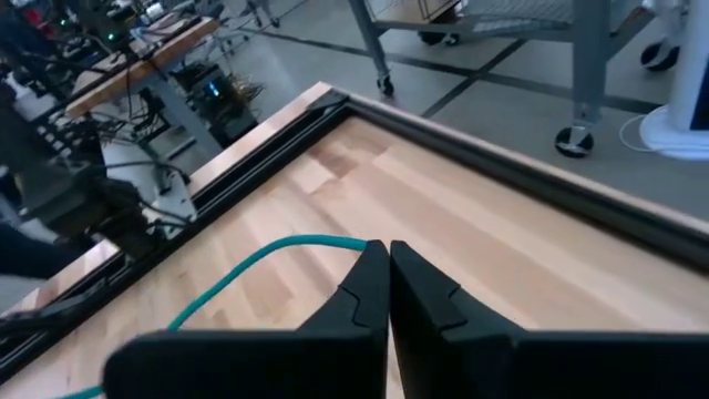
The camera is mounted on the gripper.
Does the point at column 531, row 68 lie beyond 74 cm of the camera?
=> Yes.
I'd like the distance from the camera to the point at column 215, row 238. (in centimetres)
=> 49.8 cm.
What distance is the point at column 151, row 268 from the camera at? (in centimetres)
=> 50.7 cm.
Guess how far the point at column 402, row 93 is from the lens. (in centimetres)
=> 213.1 cm.
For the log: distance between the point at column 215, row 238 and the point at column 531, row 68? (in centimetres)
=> 184.5 cm.
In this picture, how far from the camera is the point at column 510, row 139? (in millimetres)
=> 1521 mm.
